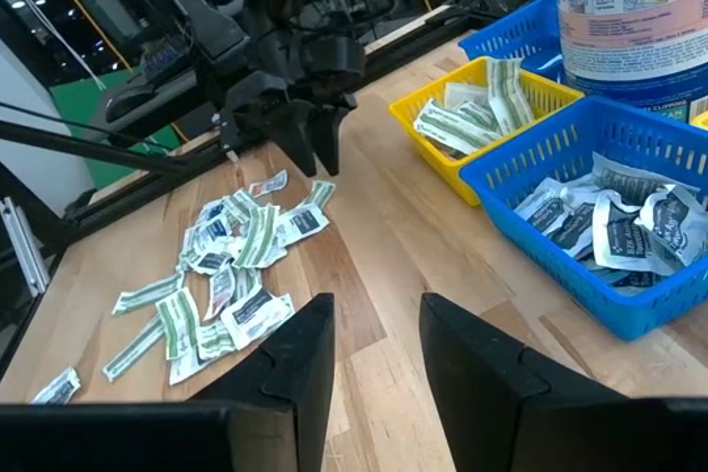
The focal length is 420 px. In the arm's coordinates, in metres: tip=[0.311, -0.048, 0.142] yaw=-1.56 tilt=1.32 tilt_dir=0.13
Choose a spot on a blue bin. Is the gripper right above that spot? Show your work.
Blue bin: pixel (639, 138)
Spot straight below the gripper: below the image
Error right in the image ≈ 0.153 m
Error up in the image ≈ 0.178 m
Image right, in the arm's axes = (cos(yaw), sin(yaw)) = (cos(-1.56), sin(-1.56)) = (0.011, -1.000)
Image up, in the arm's axes = (-sin(yaw), cos(yaw)) = (1.000, 0.011)
Move = error right × image right + error up × image up = 0.153 × (0.011, -1.000) + 0.178 × (1.000, 0.011) = (0.180, -0.151) m
New position = tip + move = (0.311, -0.048) + (0.180, -0.151) = (0.491, -0.199) m
Distance to move = √(0.180² + (-0.151)²) = 0.235 m
Lined up (within 0.02 m)? 0.235 ≥ 0.02, so no
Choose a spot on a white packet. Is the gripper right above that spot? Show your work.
White packet: pixel (691, 230)
Spot straight below the gripper: below the image
Error right in the image ≈ 0.142 m
Error up in the image ≈ 0.109 m
Image right, in the arm's axes = (cos(yaw), sin(yaw)) = (cos(-1.56), sin(-1.56)) = (0.011, -1.000)
Image up, in the arm's axes = (-sin(yaw), cos(yaw)) = (1.000, 0.011)
Move = error right × image right + error up × image up = 0.142 × (0.011, -1.000) + 0.109 × (1.000, 0.011) = (0.111, -0.141) m
New position = tip + move = (0.311, -0.048) + (0.111, -0.141) = (0.422, -0.189) m
Distance to move = √(0.111² + (-0.141)²) = 0.179 m
Lined up (within 0.02 m)? 0.179 ≥ 0.02, so no
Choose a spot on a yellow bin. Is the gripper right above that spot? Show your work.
Yellow bin: pixel (551, 96)
Spot straight below the gripper: below the image
Error right in the image ≈ 0.131 m
Error up in the image ≈ 0.264 m
Image right, in the arm's axes = (cos(yaw), sin(yaw)) = (cos(-1.56), sin(-1.56)) = (0.011, -1.000)
Image up, in the arm's axes = (-sin(yaw), cos(yaw)) = (1.000, 0.011)
Move = error right × image right + error up × image up = 0.131 × (0.011, -1.000) + 0.264 × (1.000, 0.011) = (0.265, -0.128) m
New position = tip + move = (0.311, -0.048) + (0.265, -0.128) = (0.576, -0.176) m
Distance to move = √(0.265² + (-0.128)²) = 0.294 m
Lined up (within 0.02 m)? 0.294 ≥ 0.02, so no
